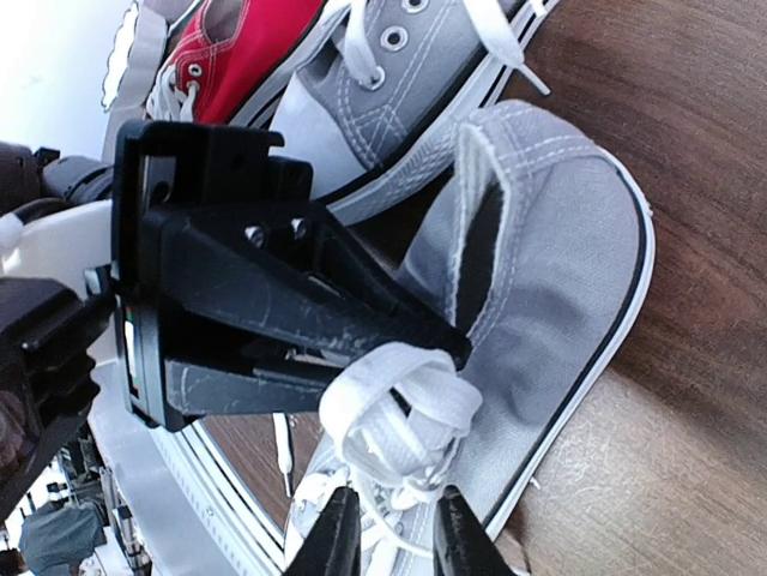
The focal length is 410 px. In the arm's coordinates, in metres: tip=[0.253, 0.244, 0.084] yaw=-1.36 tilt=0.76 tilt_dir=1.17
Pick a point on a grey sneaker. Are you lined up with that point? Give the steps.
Grey sneaker: pixel (374, 108)
Where the gripper would land if it went straight down: (421, 486)
Gap right in the image ≈ -0.028 m
Gap up in the image ≈ 0.116 m
Image right, in the arm's axes = (cos(yaw), sin(yaw)) = (cos(-1.36), sin(-1.36)) = (0.209, -0.978)
Image up, in the arm's axes = (-sin(yaw), cos(yaw)) = (0.978, 0.209)
Move = gap right × image right + gap up × image up = -0.028 × (0.209, -0.978) + 0.116 × (0.978, 0.209) = (0.108, 0.052) m
Goal = tip + move = (0.253, 0.244) + (0.108, 0.052) = (0.361, 0.296) m
Length of the move = √(0.108² + 0.052²) = 0.120 m
Lined up (within 0.02 m)? 0.120 ≥ 0.02, so no
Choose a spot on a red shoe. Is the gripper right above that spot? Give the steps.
Red shoe: pixel (230, 66)
Where the gripper would land if it went straight down: (421, 486)
Gap right in the image ≈ -0.137 m
Gap up in the image ≈ 0.182 m
Image right, in the arm's axes = (cos(yaw), sin(yaw)) = (cos(-1.36), sin(-1.36)) = (0.209, -0.978)
Image up, in the arm's axes = (-sin(yaw), cos(yaw)) = (0.978, 0.209)
Move = gap right × image right + gap up × image up = -0.137 × (0.209, -0.978) + 0.182 × (0.978, 0.209) = (0.149, 0.172) m
Goal = tip + move = (0.253, 0.244) + (0.149, 0.172) = (0.402, 0.416) m
Length of the move = √(0.149² + 0.172²) = 0.228 m
Lined up (within 0.02 m)? 0.228 ≥ 0.02, so no
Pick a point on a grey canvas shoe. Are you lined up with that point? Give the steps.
Grey canvas shoe: pixel (531, 252)
Where the gripper would land if it went straight down: (421, 486)
Gap right in the image ≈ 0.020 m
Gap up in the image ≈ 0.063 m
Image right, in the arm's axes = (cos(yaw), sin(yaw)) = (cos(-1.36), sin(-1.36)) = (0.209, -0.978)
Image up, in the arm's axes = (-sin(yaw), cos(yaw)) = (0.978, 0.209)
Move = gap right × image right + gap up × image up = 0.020 × (0.209, -0.978) + 0.063 × (0.978, 0.209) = (0.066, -0.006) m
Goal = tip + move = (0.253, 0.244) + (0.066, -0.006) = (0.319, 0.238) m
Length of the move = √(0.066² + (-0.006)²) = 0.066 m
Lined up (within 0.02 m)? 0.066 ≥ 0.02, so no
